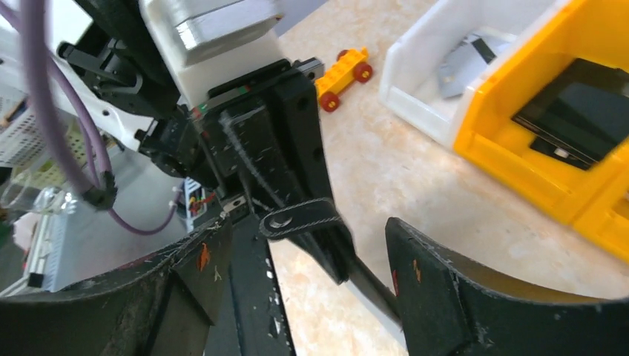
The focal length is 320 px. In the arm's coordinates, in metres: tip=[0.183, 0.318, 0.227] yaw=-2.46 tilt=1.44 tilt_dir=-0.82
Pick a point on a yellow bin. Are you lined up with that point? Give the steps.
Yellow bin: pixel (586, 33)
Spot straight below the gripper: (348, 257)
Offset right in the image ≈ 0.217 m
Offset up in the image ≈ 0.217 m
Image right, in the arm's axes = (cos(yaw), sin(yaw)) = (cos(-2.46), sin(-2.46)) = (-0.777, -0.630)
Image up, in the arm's axes = (-sin(yaw), cos(yaw)) = (0.630, -0.777)
Move = offset right * image right + offset up * image up = 0.217 * (-0.777, -0.630) + 0.217 * (0.630, -0.777) = (-0.032, -0.305) m
Target = tip + move = (0.183, 0.318) + (-0.032, -0.305) = (0.151, 0.013) m
Length of the move = sqrt((-0.032)^2 + (-0.305)^2) = 0.307 m
Lined up (within 0.02 m)? 0.307 >= 0.02, so no
